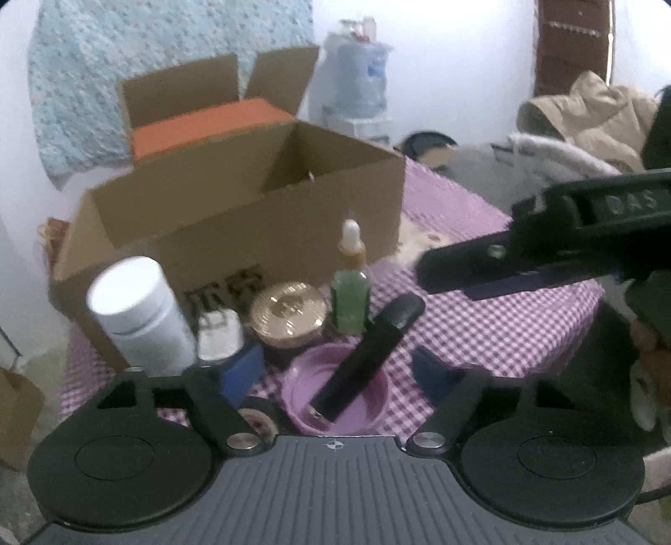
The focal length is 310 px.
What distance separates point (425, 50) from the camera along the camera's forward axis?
1572mm

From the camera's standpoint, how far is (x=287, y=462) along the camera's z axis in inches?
2.08

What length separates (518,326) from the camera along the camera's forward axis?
0.844 feet

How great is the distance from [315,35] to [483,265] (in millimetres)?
1669

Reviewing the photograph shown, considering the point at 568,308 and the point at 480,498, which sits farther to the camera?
the point at 568,308

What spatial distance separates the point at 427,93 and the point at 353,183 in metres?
2.000

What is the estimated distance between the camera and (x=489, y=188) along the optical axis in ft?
5.443

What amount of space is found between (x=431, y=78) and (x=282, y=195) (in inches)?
81.32

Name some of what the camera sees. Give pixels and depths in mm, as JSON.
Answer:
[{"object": "purple bowl", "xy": [369, 411], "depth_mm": 202}, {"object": "black tube", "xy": [369, 356], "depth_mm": 198}, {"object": "cardboard box", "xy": [234, 218], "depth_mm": 211}]

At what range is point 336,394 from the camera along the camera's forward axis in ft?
0.623

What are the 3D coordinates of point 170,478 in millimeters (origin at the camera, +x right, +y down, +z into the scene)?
(-30, 36, 42)

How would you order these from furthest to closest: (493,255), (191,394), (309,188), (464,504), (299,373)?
(309,188) > (299,373) > (493,255) > (191,394) > (464,504)

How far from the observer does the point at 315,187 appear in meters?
0.236

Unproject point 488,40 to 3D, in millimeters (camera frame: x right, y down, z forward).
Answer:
(1172, -1831, 1714)

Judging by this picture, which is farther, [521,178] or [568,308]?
[521,178]

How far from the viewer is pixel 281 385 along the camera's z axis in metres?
0.226

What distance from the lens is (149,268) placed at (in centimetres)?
16.5

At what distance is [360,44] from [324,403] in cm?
155.8
